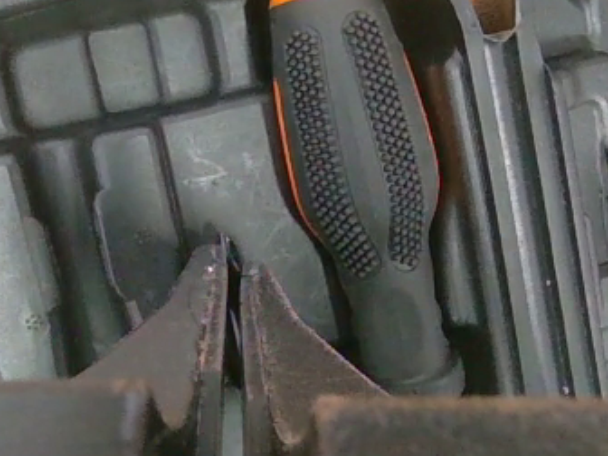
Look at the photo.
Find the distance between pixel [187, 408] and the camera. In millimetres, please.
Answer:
approximately 73 millimetres
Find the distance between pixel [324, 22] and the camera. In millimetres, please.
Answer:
approximately 130 millimetres
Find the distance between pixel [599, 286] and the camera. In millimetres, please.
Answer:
approximately 157 millimetres
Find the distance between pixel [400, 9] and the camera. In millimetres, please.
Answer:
approximately 143 millimetres
